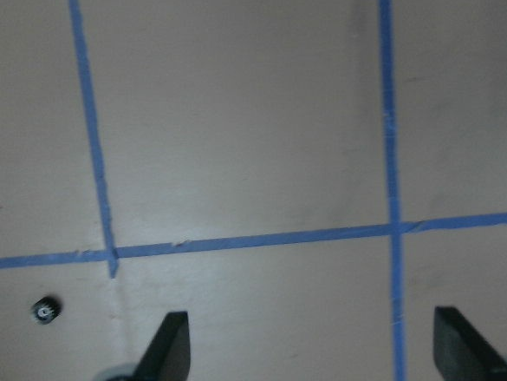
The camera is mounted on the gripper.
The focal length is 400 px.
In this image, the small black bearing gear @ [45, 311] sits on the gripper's left.
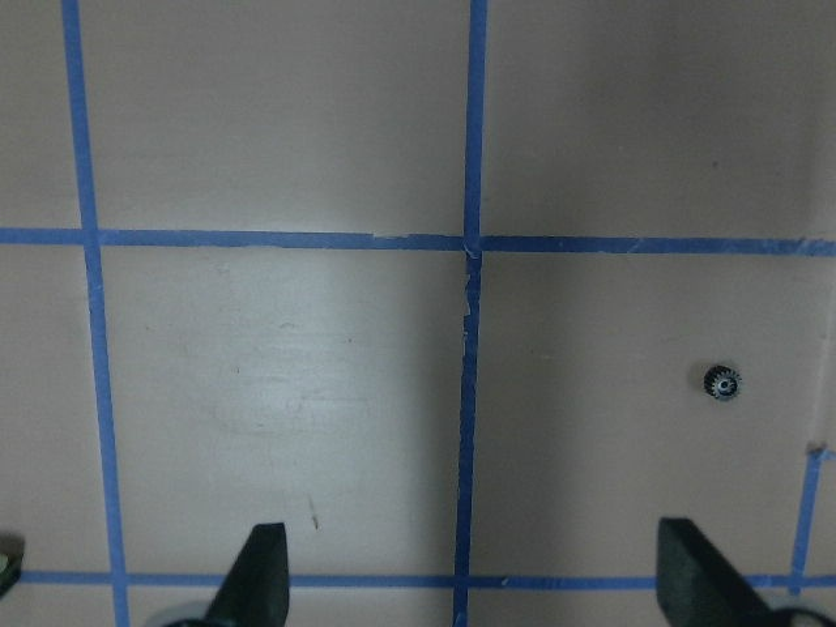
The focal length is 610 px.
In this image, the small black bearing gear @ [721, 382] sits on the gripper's right.
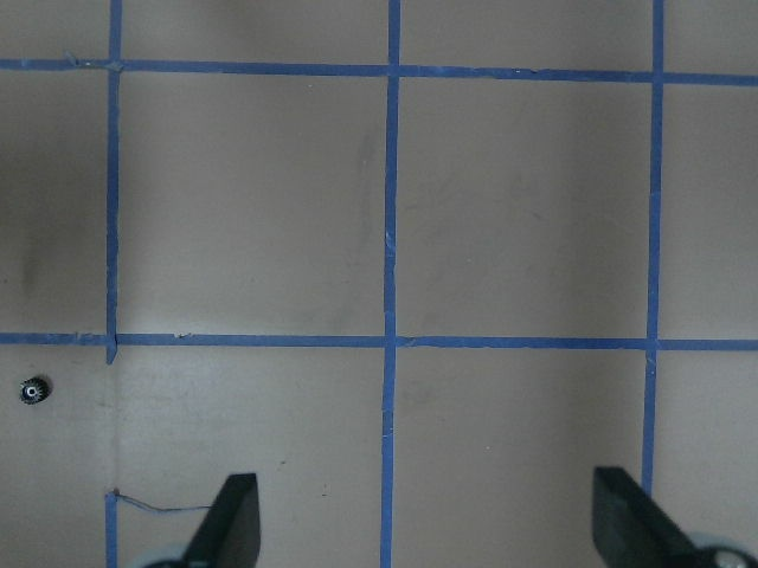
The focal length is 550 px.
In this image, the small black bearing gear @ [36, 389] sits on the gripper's left.
